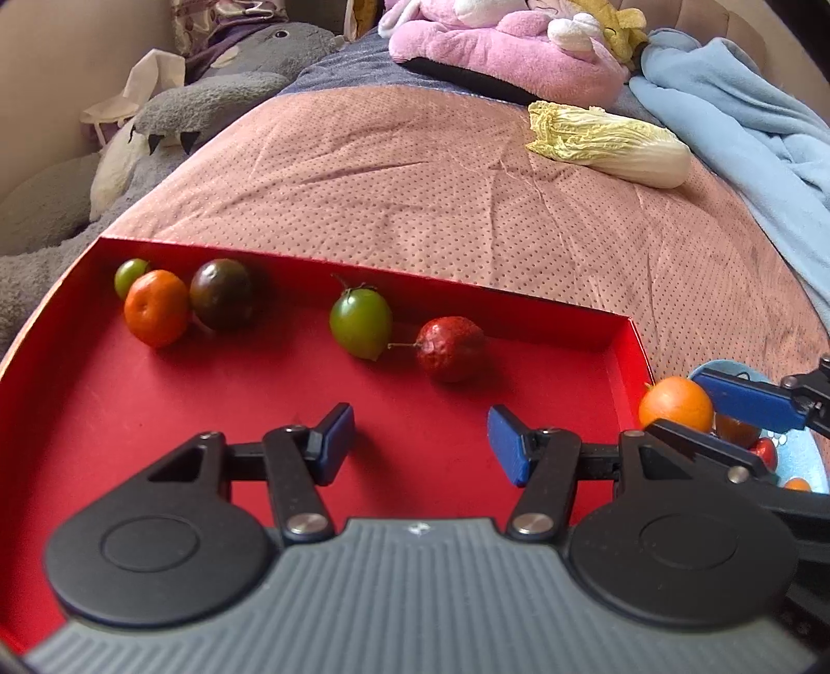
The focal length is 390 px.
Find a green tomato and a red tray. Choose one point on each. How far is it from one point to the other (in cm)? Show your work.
Green tomato: at (361, 314), depth ≈ 18.0 cm
Red tray: at (197, 387), depth ≈ 16.6 cm
Offset across the image ≈ 9.0 cm
Depth offset = 18.0 - 16.6 = 1.4 cm
Straight-line distance = sqrt(offset across the image^2 + depth offset^2) = sqrt(9.0^2 + 1.4^2) = 9.1 cm
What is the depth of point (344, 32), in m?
1.050
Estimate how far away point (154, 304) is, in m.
0.157
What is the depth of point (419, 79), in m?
0.487
